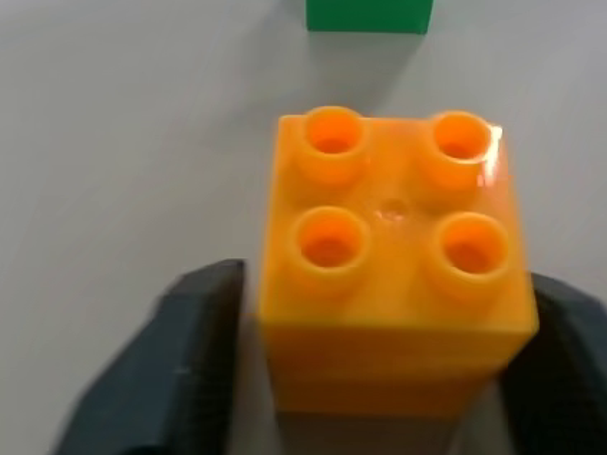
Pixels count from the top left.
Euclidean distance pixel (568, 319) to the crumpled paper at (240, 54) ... Not in view
orange cube (x, y) ... (389, 260)
